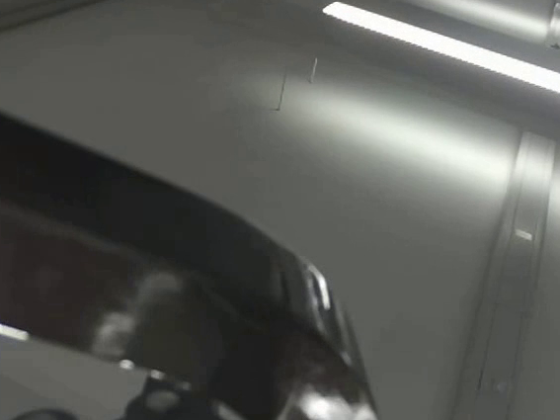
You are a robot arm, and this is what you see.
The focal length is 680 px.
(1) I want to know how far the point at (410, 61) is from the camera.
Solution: approximately 276.9 cm
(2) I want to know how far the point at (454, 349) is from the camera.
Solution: approximately 201.7 cm
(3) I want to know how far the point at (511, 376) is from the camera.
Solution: approximately 194.1 cm
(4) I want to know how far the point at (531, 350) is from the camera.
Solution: approximately 206.4 cm
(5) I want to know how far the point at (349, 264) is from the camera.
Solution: approximately 227.2 cm
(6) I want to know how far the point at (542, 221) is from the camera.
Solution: approximately 275.9 cm
